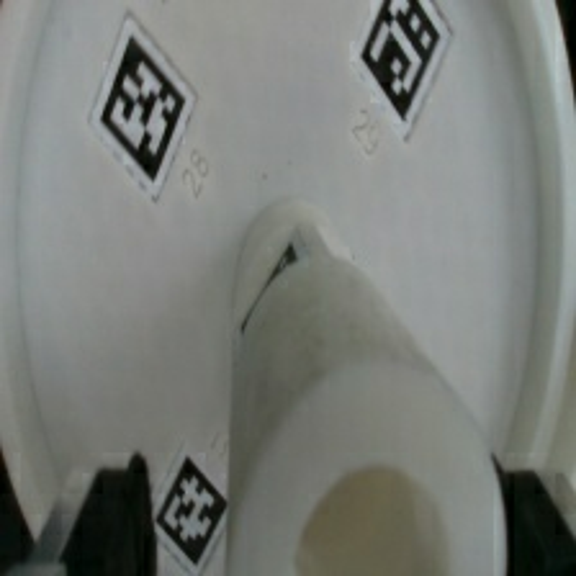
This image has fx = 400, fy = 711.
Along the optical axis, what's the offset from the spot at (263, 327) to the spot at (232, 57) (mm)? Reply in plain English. I'd say 53 mm.
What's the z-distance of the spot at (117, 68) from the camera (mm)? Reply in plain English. Somewhere near 131 mm.
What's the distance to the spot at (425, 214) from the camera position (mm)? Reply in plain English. Depth: 148 mm.
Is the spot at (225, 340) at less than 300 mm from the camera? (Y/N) Y.
